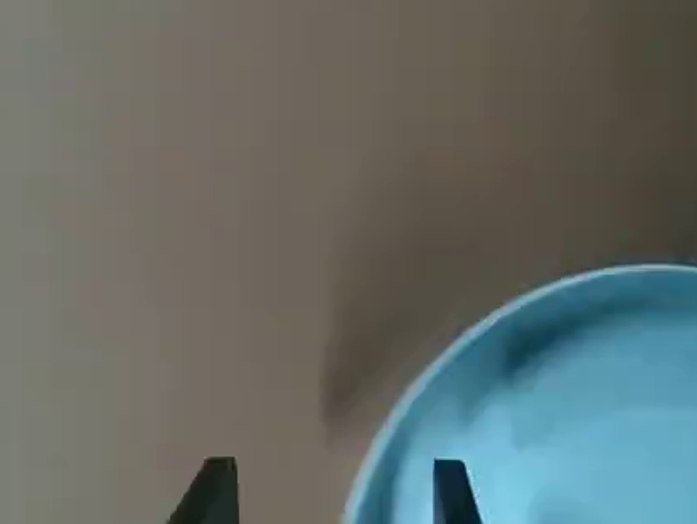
Where along the depth axis is the spot at <423, 64>, counting from the camera?
Answer:
19.9 cm.
depth of the light blue plate at <642, 440>
Answer:
19.4 cm.
What distance separates the spot at <155, 88> from the camera?
Answer:
19.3 cm.
